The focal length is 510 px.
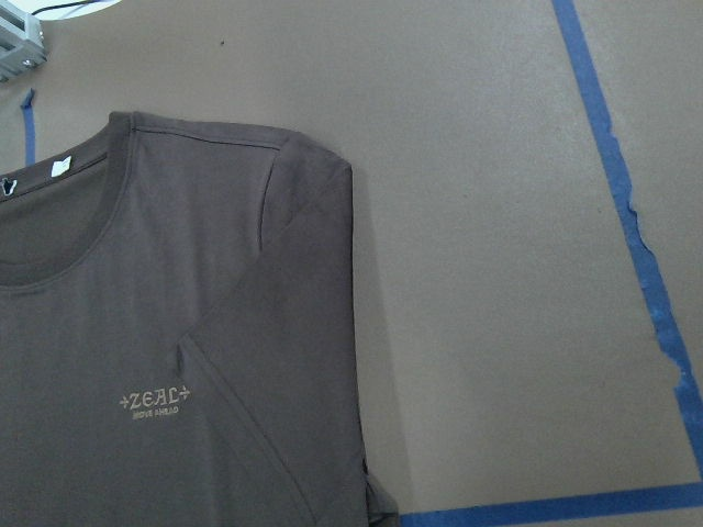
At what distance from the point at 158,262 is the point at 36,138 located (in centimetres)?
17.2

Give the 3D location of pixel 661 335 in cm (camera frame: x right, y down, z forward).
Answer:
(14.6, 3.5, 24.0)

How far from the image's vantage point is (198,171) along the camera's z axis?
346 mm

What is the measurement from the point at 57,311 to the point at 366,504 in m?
0.258

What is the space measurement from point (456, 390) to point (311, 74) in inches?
8.58

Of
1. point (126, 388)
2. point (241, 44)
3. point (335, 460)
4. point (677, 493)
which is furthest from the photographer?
point (241, 44)

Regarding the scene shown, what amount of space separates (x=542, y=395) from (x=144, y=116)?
322mm

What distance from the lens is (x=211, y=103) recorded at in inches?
14.03

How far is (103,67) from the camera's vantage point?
1.303 ft

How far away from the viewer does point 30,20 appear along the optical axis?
0.398m

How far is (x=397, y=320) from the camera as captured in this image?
285mm

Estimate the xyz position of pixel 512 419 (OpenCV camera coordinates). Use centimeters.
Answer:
(8.0, 8.0, 25.5)

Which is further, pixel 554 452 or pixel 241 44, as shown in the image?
pixel 241 44

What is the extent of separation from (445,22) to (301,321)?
20.0 cm

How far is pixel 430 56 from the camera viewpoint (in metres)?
0.307

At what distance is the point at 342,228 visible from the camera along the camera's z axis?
301 mm

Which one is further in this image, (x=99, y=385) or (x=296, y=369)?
(x=99, y=385)

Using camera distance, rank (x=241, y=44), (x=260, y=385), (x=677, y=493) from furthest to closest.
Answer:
(x=241, y=44), (x=260, y=385), (x=677, y=493)

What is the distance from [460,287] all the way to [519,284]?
0.030m

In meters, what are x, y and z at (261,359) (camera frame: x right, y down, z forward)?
(-0.054, 0.058, 0.304)

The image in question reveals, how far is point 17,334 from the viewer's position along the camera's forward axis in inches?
14.70

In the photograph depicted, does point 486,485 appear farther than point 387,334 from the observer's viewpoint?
No

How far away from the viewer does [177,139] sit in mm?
357
